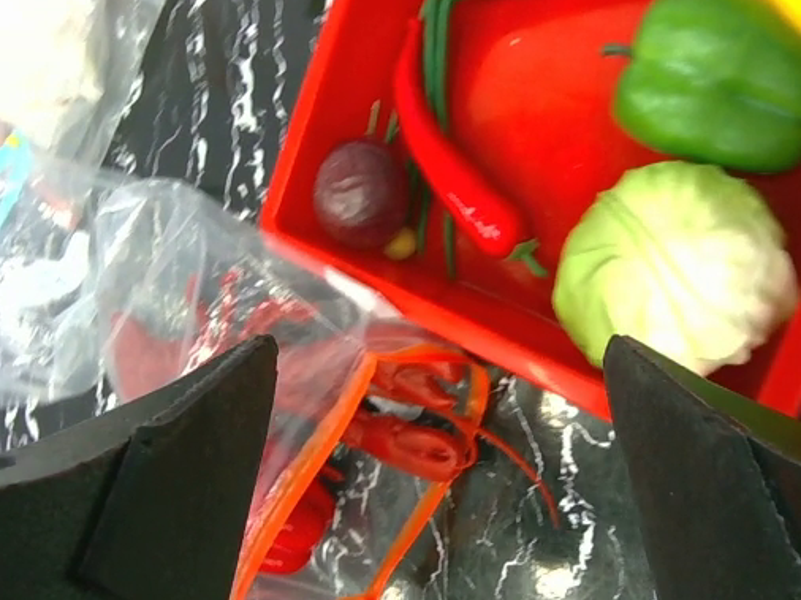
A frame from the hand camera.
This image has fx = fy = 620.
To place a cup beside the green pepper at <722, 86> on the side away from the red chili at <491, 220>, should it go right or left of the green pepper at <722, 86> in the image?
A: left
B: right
B: right
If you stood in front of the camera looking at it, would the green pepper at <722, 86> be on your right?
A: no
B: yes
A: no
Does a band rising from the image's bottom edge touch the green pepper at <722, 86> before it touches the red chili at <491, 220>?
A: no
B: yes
A: no
